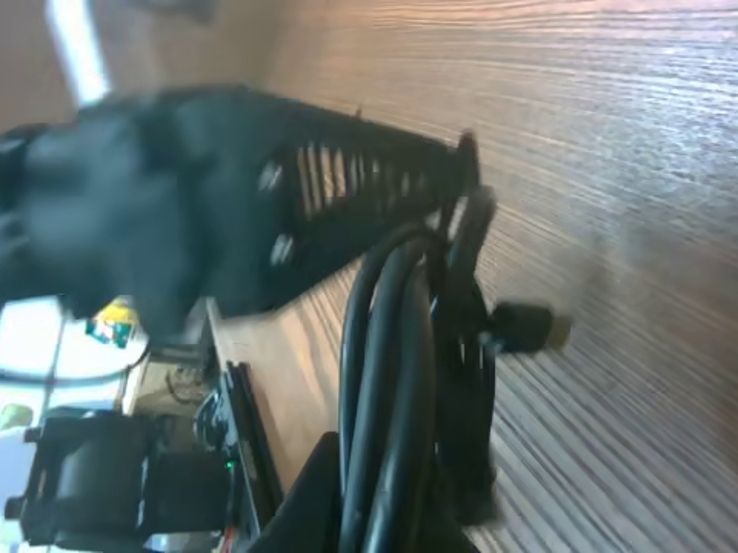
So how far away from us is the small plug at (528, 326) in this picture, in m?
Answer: 0.133 meters
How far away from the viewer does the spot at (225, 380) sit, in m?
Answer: 0.503 meters
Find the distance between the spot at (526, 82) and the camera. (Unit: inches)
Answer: 9.5 inches
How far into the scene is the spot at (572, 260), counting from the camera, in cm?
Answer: 19.6 centimeters
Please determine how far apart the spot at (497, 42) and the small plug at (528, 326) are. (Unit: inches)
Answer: 7.7 inches
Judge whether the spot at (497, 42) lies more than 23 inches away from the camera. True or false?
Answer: false
